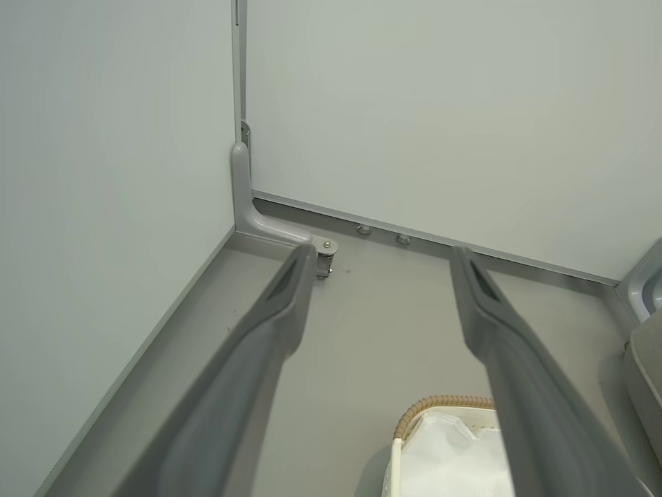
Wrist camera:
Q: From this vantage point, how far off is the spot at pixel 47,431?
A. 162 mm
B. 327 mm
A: B.
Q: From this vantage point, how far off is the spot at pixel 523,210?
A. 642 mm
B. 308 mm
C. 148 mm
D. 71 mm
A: A.
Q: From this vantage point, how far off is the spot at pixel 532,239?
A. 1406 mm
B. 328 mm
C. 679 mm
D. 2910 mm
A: C.
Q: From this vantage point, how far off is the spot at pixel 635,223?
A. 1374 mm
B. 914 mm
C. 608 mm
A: C.
